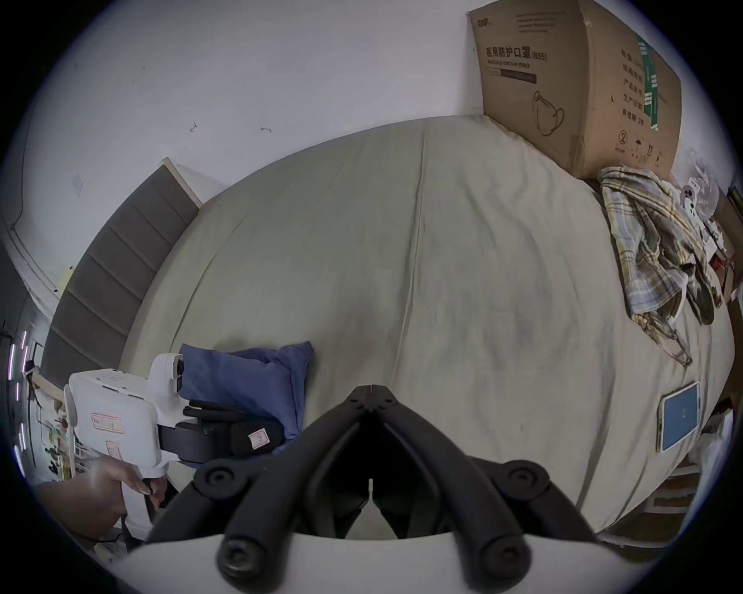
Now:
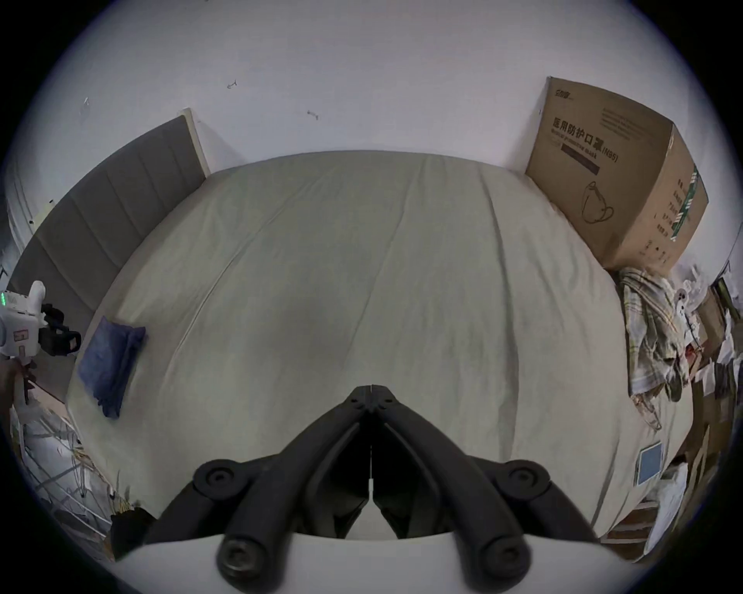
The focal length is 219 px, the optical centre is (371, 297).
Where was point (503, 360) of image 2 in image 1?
[398, 286]
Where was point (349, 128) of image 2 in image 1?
[300, 130]
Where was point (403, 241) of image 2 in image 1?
[324, 209]
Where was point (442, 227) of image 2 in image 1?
[363, 186]
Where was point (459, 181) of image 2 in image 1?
[398, 141]
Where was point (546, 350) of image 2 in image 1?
[463, 269]
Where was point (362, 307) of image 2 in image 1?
[280, 270]
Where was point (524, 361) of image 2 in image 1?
[428, 284]
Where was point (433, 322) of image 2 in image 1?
[330, 266]
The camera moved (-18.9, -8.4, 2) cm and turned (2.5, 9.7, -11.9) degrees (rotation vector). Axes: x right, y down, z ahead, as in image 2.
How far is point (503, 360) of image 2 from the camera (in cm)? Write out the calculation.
In image 1: (398, 286)
Lens distortion: too large to triangulate
Depth ≈ 25.3 cm
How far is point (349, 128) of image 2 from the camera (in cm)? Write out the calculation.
In image 1: (300, 130)
Lens distortion: too large to triangulate
Depth ≈ 70.5 cm
